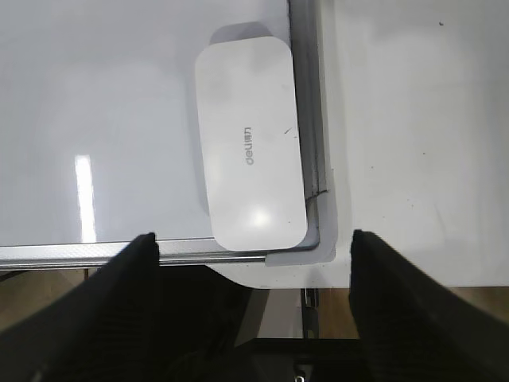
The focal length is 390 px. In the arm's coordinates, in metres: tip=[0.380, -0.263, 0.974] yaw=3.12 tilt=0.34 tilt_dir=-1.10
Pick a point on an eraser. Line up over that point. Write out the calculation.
Eraser: at (252, 143)
Spot straight below the gripper: (279, 193)
Offset right in the image ≈ -0.017 m
Offset up in the image ≈ 0.030 m
Image right, in the arm's axes = (cos(yaw), sin(yaw)) = (cos(3.12), sin(3.12)) = (-1.000, 0.022)
Image up, in the arm's axes = (-sin(yaw), cos(yaw)) = (-0.022, -1.000)
Move = offset right × image right + offset up × image up = -0.017 × (-1.000, 0.022) + 0.030 × (-0.022, -1.000) = (0.016, -0.030) m
Goal = tip + move = (0.380, -0.263) + (0.016, -0.030) = (0.396, -0.293) m
Length of the move = √(0.016² + (-0.030)²) = 0.034 m
Already lined up (within 0.02 m)? 0.034 ≥ 0.02, so no
